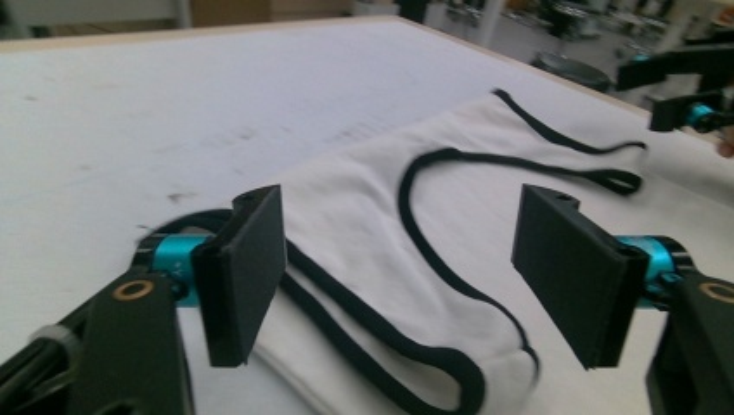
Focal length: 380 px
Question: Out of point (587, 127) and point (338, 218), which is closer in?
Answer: point (338, 218)

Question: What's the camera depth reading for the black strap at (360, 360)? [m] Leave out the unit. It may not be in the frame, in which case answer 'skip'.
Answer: 0.148

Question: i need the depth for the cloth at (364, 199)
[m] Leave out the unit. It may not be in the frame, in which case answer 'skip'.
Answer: 0.233

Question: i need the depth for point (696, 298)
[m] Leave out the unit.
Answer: 0.063

